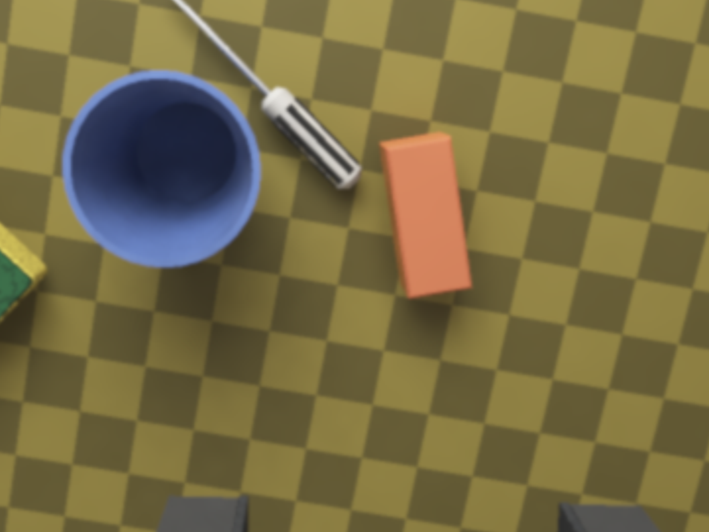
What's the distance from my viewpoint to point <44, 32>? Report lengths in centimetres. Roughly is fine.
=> 42
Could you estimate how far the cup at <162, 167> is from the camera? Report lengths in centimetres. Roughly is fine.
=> 43
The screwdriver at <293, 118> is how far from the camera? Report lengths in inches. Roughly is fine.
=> 17
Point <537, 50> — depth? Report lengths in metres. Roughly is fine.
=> 0.44
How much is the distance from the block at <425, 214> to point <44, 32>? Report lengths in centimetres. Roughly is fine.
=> 20
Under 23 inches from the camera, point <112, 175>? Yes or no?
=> Yes
